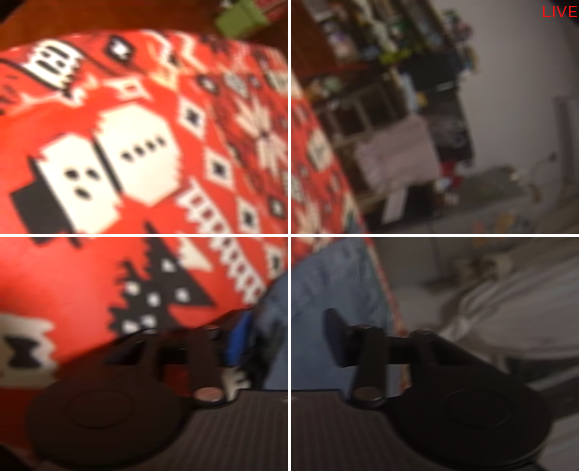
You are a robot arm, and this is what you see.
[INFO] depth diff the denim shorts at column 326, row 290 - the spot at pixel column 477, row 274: -1.23 m
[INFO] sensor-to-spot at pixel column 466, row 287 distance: 1.57 m
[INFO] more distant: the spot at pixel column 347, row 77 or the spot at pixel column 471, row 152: the spot at pixel column 471, row 152
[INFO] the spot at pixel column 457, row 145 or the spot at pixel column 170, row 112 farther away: the spot at pixel column 457, row 145
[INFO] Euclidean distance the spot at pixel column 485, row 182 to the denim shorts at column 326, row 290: 2.01 m
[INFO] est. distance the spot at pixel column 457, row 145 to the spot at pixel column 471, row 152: 0.25 m
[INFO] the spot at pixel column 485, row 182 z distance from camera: 1.58 m
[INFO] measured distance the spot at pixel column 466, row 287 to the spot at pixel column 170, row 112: 1.95 m
